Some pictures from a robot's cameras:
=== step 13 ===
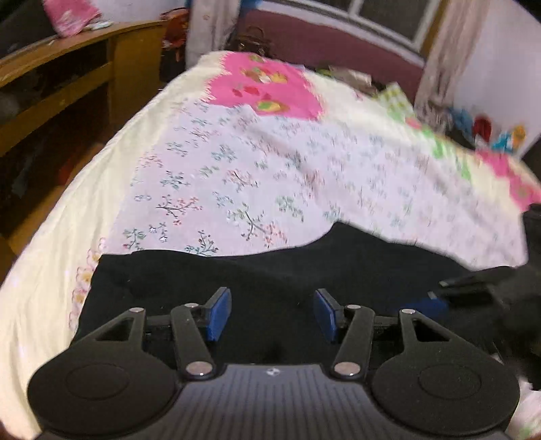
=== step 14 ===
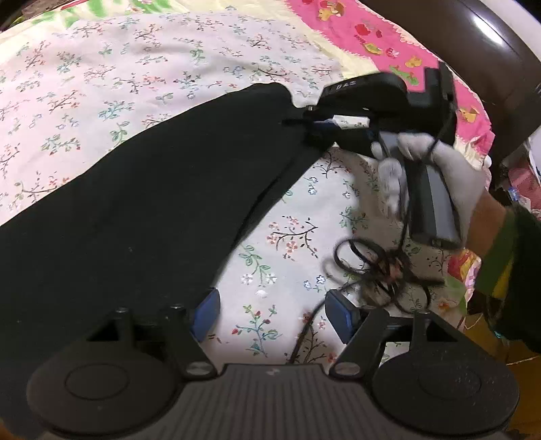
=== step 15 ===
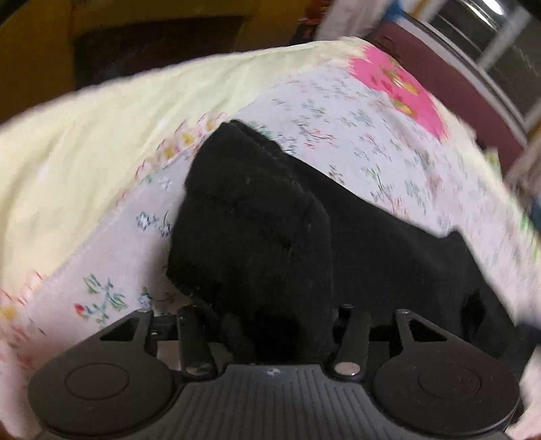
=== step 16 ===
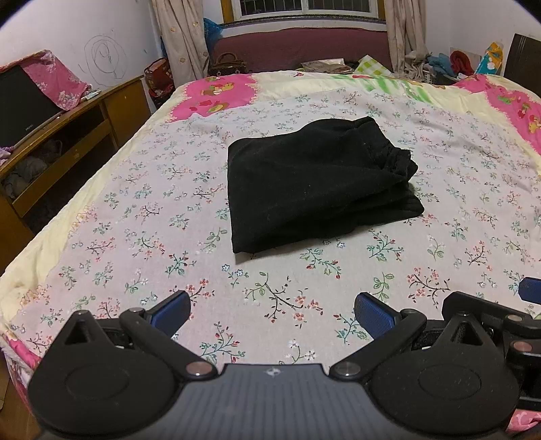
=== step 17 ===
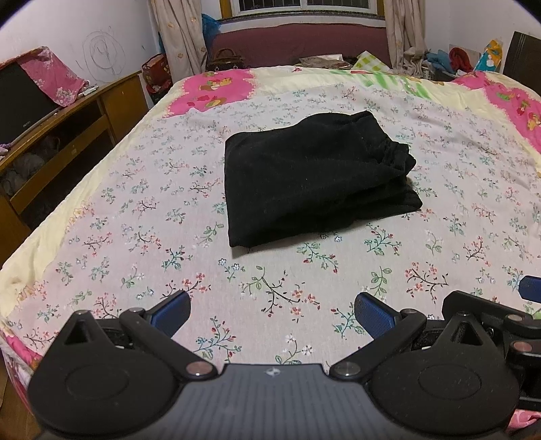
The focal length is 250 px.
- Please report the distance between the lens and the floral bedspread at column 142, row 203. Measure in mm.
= 372
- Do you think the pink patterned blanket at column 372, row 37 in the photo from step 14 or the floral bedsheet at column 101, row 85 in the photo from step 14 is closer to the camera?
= floral bedsheet
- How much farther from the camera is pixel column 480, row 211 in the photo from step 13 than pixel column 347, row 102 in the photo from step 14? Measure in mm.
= 324
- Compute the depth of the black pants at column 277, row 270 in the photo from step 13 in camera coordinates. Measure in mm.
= 238
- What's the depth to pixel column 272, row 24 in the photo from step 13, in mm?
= 1381
